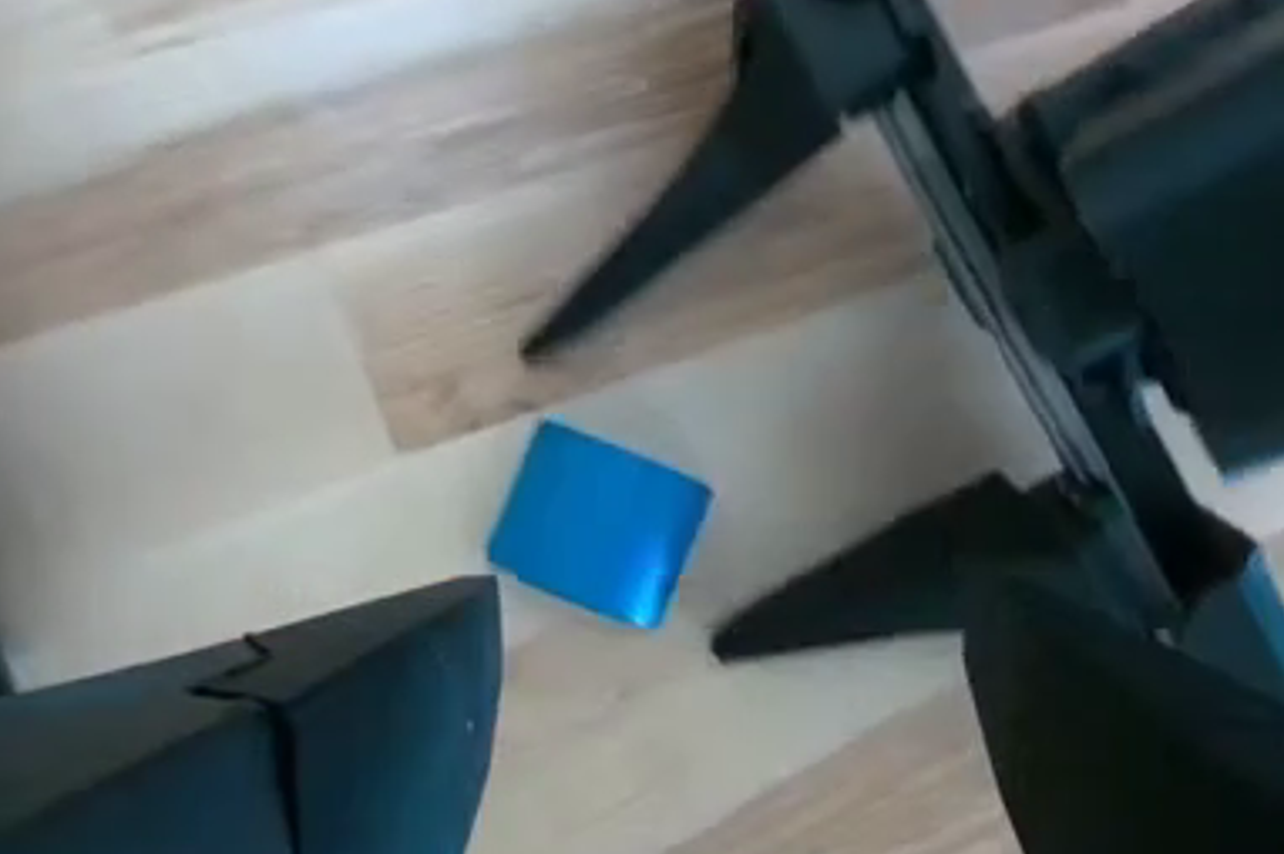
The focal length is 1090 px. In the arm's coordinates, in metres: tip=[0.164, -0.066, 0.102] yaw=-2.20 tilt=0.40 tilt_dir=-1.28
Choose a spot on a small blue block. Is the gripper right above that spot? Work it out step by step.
Small blue block: pixel (599, 522)
Spot straight below the gripper: (555, 522)
Offset right in the picture ≈ 0.008 m
Offset up in the picture ≈ -0.001 m
Picture right, in the arm's axes = (cos(yaw), sin(yaw)) = (cos(-2.20), sin(-2.20)) = (-0.589, -0.808)
Picture up, in the arm's axes = (-sin(yaw), cos(yaw)) = (0.808, -0.589)
Move = offset right × picture right + offset up × picture up = 0.008 × (-0.589, -0.808) + (-0.001) × (0.808, -0.589) = (-0.006, -0.006) m
Target = tip + move = (0.164, -0.066) + (-0.006, -0.006) = (0.158, -0.072) m
Length of the move = √((-0.006)² + (-0.006)²) = 0.008 m
Lined up (within 0.02 m)? 0.008 < 0.02, so yes
